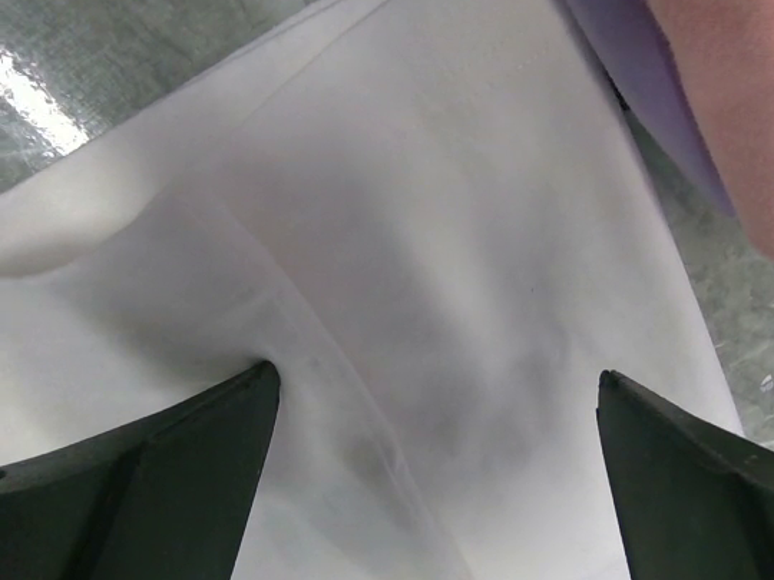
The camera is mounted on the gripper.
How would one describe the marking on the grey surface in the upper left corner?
Mottled, with a bright reflection

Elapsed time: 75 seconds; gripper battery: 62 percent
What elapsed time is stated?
75 seconds

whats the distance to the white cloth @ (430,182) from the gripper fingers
5.2 cm

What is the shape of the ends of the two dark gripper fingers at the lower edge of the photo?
Tapered, with blunt tips

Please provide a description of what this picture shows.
Two dark gripper fingers are positioned over a white cloth lying on a grey surface, with purple and pink material at the upper right.

